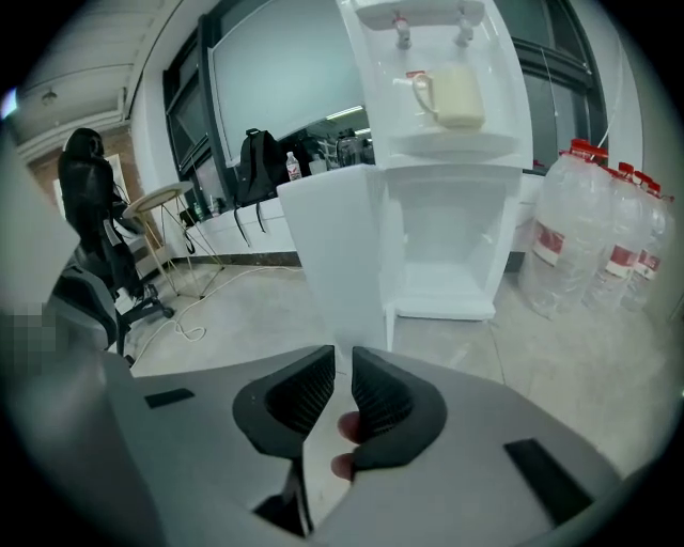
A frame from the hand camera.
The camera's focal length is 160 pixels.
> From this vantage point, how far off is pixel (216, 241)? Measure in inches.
45.1in
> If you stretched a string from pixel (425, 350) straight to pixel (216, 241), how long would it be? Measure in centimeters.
154.5cm
